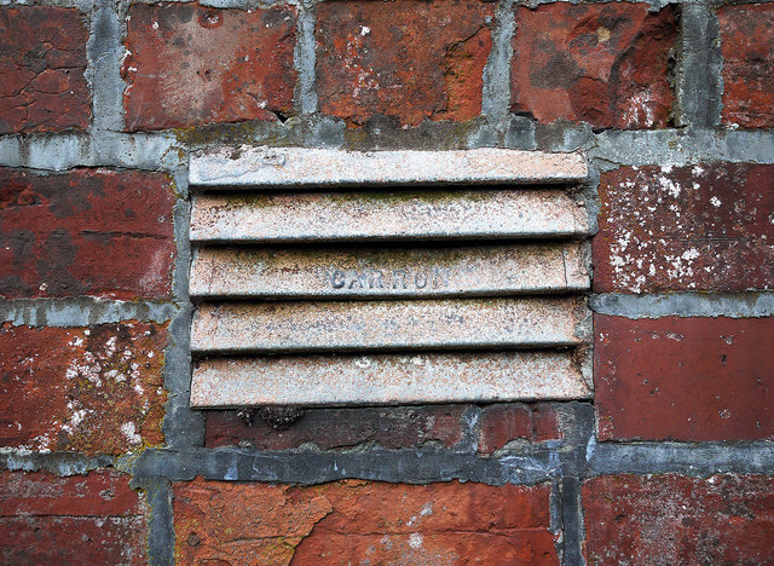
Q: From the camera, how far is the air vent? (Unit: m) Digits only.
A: 0.436
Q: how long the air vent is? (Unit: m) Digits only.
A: 0.228
